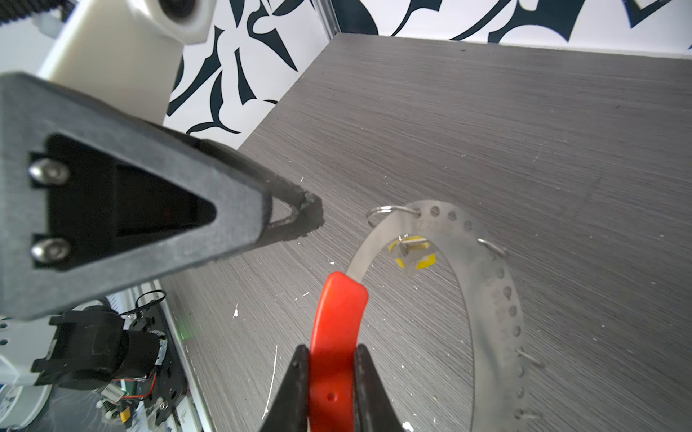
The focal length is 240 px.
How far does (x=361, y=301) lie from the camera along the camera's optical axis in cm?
9.0

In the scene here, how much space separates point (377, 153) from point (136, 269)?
0.392 m

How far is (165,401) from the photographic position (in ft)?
1.181

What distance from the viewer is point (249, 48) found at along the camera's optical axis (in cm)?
59.1

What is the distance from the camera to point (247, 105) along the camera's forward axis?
0.649 metres

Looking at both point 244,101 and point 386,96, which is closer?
point 386,96

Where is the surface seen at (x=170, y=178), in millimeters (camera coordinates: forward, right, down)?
(69, -45, -11)

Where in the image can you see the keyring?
[500, 295]

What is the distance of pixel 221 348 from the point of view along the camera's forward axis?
374 millimetres

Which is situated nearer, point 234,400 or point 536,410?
point 536,410

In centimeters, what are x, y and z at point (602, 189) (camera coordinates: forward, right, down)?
(26.7, 30.1, -3.1)

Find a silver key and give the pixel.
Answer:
(412, 245)

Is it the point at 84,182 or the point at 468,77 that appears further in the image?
the point at 468,77

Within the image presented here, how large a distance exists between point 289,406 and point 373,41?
68.0 centimetres

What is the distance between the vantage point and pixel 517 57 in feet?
1.277

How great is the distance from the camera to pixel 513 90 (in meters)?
0.365

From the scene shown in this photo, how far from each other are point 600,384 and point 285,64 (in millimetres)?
784

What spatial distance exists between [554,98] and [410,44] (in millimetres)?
296

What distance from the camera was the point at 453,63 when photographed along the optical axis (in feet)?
1.439
